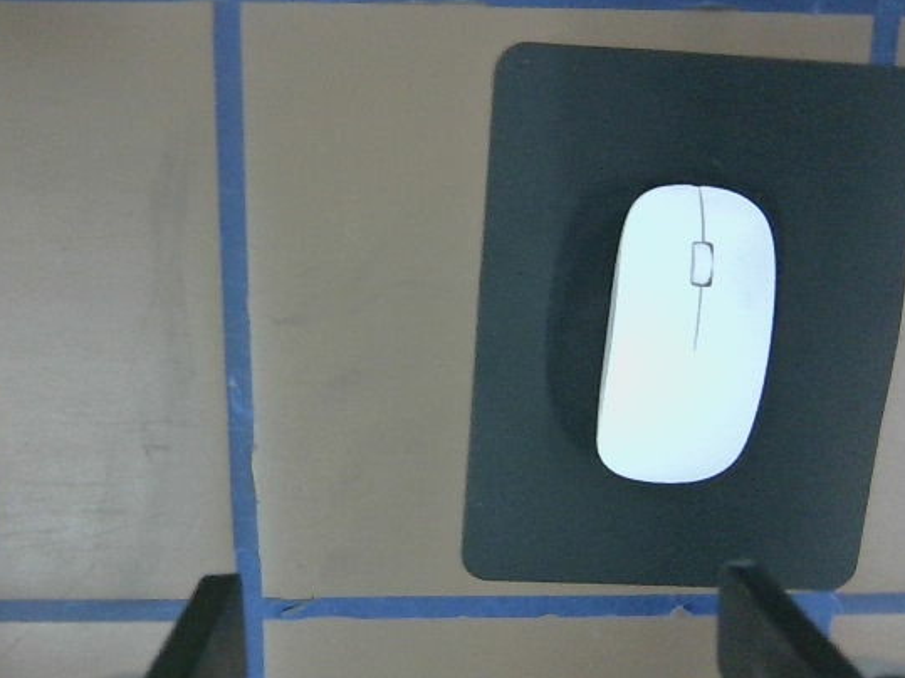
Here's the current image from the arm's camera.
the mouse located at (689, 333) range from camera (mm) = 275
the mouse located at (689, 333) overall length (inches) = 4
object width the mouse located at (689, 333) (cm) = 6
